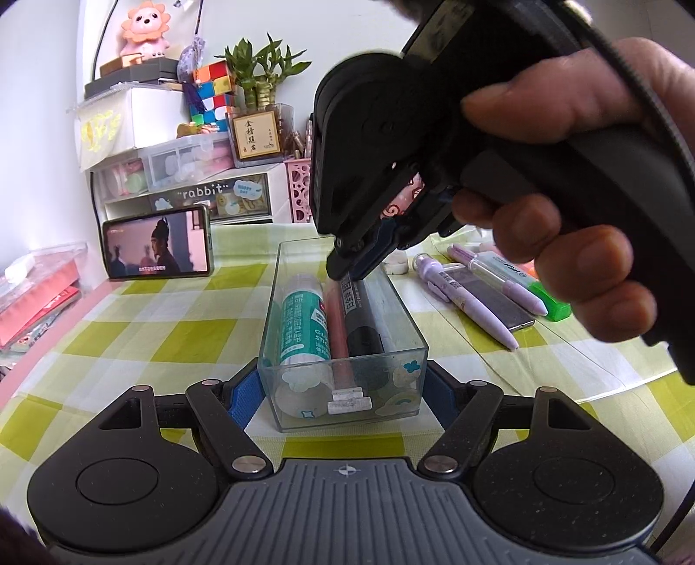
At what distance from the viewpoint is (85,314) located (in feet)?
0.851

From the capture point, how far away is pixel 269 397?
133 millimetres

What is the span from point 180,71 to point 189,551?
1.595 feet

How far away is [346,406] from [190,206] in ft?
0.889

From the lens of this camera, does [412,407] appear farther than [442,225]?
No

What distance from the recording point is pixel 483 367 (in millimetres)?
178

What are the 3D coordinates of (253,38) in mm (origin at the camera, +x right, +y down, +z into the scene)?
(-132, -364, 343)

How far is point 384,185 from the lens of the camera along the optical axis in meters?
0.124

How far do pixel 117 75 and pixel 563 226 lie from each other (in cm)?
41.6

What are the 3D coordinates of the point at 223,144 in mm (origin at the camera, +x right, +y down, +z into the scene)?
(-151, -184, 351)

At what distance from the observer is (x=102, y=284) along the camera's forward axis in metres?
0.324

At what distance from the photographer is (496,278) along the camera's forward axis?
261mm

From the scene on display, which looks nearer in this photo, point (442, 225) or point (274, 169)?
point (442, 225)

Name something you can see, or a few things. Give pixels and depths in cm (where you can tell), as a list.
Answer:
- phone (157, 248): 31.6 cm
- clear plastic box (348, 370)
- pink pen (337, 330)
- black marker (363, 322)
- teal glue stick (302, 322): 17.7 cm

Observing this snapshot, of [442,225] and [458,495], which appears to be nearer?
[458,495]

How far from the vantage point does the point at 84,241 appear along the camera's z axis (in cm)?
45.4

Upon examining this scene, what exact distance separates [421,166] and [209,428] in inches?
4.38

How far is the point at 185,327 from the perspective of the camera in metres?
0.235
